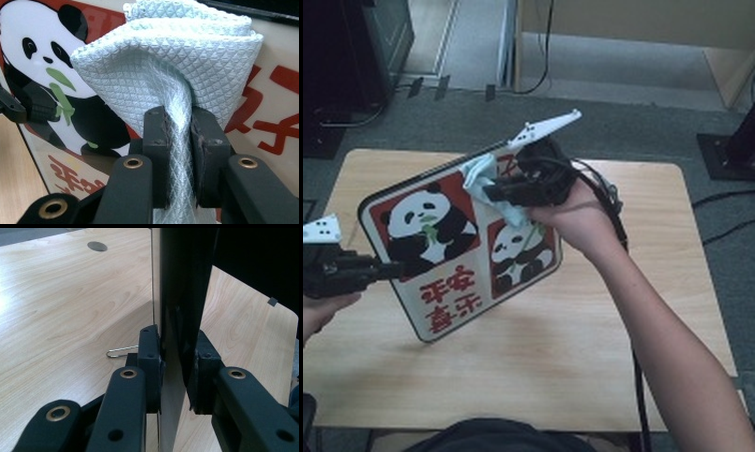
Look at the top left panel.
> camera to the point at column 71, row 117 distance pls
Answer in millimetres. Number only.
181
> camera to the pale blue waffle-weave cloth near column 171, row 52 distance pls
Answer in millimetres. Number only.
81
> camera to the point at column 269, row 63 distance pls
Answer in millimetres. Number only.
72
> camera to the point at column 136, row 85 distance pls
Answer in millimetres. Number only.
96
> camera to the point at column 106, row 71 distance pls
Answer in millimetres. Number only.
93
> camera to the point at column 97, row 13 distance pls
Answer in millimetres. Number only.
113
